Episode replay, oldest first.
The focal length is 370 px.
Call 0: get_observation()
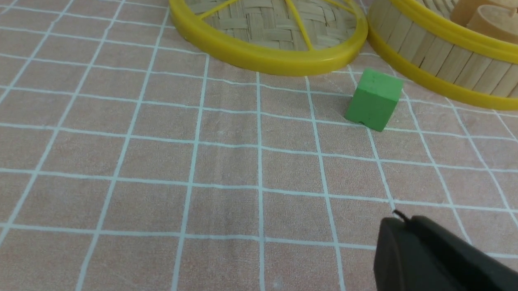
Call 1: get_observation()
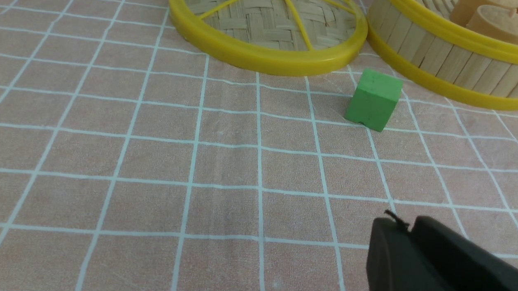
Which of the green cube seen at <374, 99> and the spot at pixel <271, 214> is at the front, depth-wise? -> spot at pixel <271, 214>
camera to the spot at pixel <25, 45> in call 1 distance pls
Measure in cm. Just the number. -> 35.3
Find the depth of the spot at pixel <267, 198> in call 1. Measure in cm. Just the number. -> 27.1
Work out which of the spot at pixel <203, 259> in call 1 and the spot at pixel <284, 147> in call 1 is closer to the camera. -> spot at pixel <203, 259> in call 1
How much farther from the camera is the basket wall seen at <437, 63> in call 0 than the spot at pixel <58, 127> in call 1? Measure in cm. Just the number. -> 10.2
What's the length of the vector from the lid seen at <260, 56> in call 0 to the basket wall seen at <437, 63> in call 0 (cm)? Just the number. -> 18.4
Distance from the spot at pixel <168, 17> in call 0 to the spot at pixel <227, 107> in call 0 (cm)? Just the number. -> 16.7
